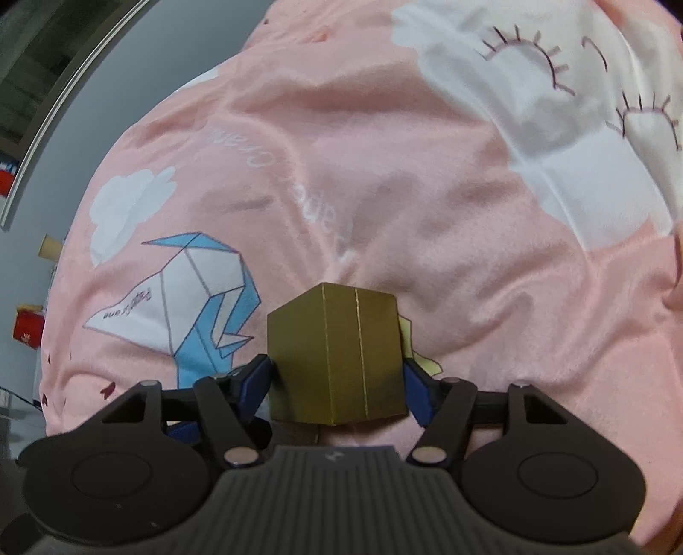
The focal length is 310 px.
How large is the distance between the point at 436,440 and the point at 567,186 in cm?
13.6

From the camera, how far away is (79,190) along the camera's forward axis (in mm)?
823

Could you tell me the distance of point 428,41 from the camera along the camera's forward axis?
0.135 m

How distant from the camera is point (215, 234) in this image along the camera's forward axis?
17.8 cm

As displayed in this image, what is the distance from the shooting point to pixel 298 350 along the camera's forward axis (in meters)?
0.123

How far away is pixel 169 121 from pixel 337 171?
0.757ft

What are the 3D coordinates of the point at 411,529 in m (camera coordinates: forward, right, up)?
(0.038, 0.012, -0.037)

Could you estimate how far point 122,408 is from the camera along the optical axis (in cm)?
6.6

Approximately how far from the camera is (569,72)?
106 millimetres

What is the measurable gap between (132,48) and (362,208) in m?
1.229

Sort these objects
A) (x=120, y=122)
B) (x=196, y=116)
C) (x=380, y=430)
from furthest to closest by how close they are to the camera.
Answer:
(x=120, y=122) > (x=196, y=116) > (x=380, y=430)

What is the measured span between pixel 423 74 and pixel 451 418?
0.158m

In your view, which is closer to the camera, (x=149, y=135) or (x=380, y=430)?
(x=380, y=430)

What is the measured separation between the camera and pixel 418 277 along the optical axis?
14.3 cm

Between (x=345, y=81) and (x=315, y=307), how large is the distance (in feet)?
0.459

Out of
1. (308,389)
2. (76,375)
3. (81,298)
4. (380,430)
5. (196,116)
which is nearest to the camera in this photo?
(308,389)

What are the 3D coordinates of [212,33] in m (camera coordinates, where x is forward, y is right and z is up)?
(0.876, -0.478, 0.984)

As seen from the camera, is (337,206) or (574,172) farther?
(337,206)

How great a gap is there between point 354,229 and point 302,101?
0.105 meters

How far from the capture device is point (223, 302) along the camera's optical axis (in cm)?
17.1

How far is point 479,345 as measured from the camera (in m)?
0.127

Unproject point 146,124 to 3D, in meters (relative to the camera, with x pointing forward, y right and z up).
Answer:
(0.281, -0.215, 0.185)

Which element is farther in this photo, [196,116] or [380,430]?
[196,116]
